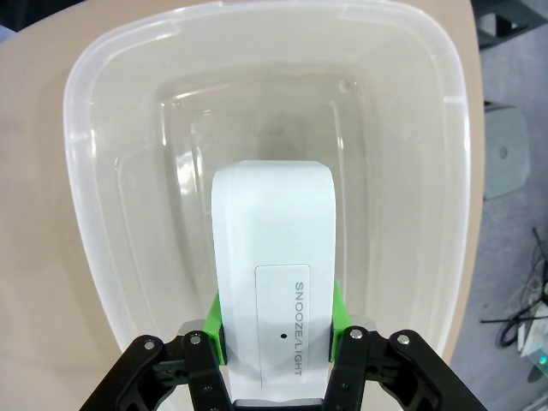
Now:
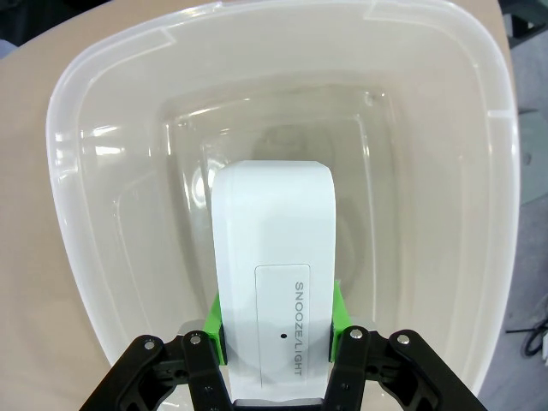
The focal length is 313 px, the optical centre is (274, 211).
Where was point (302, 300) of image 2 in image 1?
moved
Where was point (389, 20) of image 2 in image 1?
[358, 20]
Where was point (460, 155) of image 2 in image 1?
[420, 136]
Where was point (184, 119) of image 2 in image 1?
[177, 99]
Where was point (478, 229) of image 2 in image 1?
[436, 201]
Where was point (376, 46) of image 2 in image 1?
[349, 41]
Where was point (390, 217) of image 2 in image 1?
[360, 193]
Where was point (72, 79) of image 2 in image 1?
[89, 59]
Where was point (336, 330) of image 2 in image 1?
on the gripper
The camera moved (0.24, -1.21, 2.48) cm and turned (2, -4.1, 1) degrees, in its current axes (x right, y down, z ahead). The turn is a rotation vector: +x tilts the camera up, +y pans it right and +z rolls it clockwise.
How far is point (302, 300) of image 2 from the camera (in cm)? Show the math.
In image 1: it moved, so can't triangulate
Estimated depth ≈ 11.4 cm
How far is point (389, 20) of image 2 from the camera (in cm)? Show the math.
In image 1: (358, 20)
Lens distortion: too large to triangulate
Estimated depth ≈ 10.4 cm
